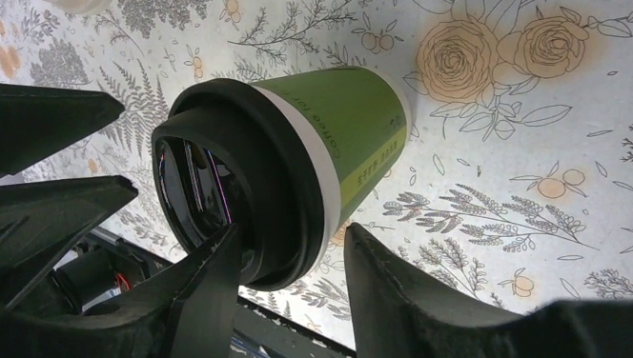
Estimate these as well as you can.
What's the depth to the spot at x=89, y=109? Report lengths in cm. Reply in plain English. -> The range from the camera to the spot at x=89, y=109 is 15.9 centimetres.
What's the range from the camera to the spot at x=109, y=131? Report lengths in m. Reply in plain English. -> The distance between the lens and the spot at x=109, y=131 is 0.443 metres.
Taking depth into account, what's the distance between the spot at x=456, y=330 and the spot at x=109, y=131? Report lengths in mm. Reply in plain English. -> Straight-line distance, the spot at x=456, y=330 to the spot at x=109, y=131: 472 millimetres.
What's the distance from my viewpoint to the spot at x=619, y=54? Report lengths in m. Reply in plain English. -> The spot at x=619, y=54 has a depth from the camera of 0.171 metres.
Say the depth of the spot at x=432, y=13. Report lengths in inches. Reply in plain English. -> Seen from the camera, the spot at x=432, y=13 lies at a depth of 8.1 inches.
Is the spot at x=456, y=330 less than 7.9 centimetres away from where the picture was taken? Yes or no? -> Yes.
